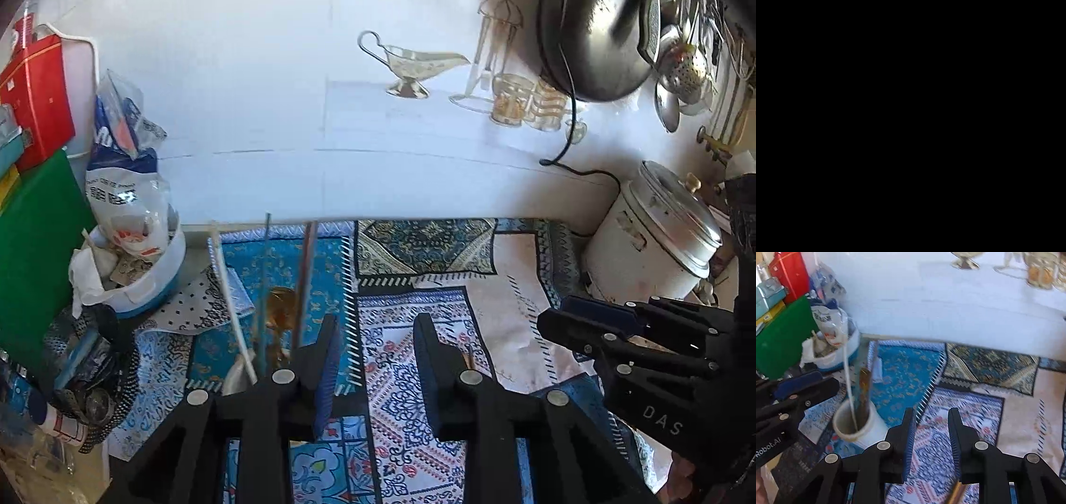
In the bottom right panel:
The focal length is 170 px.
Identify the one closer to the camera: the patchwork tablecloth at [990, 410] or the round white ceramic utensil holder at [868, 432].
round white ceramic utensil holder

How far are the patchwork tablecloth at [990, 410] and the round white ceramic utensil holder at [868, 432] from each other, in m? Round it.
0.26

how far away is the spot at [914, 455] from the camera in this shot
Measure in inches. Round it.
13

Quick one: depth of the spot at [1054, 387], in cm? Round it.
31

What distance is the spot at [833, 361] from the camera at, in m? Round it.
0.44

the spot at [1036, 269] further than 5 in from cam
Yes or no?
Yes.

